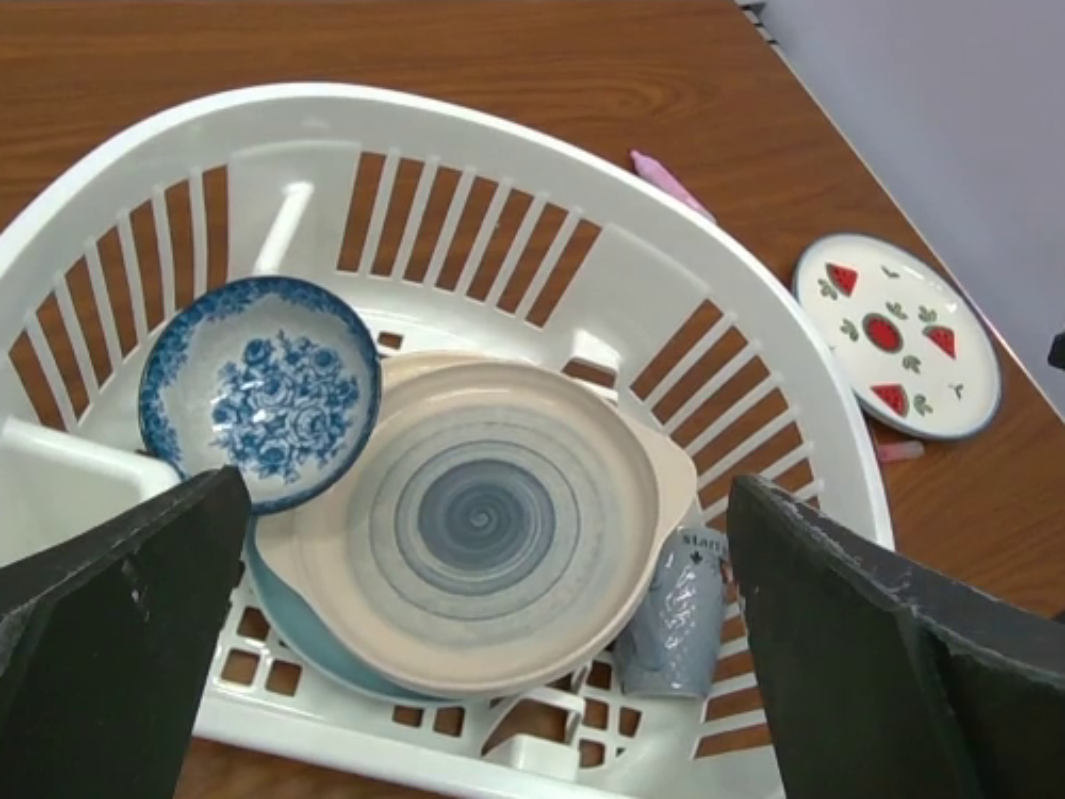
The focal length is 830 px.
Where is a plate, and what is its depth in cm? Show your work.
Location: (910, 346)
Opposite edges: (843, 235), (965, 435)
Apparent size = sqrt((965 - 843)^2 + (435 - 235)^2) = 234 px
True size ≈ 20.3 cm
Depth = focal length * true size / apparent size = 830 * 20.3 / 234 = 72.0 cm
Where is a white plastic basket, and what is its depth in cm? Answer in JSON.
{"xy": [26, 388], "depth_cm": 37.0}
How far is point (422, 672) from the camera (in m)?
0.377
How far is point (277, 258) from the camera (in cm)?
42.6
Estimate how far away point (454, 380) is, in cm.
47.7
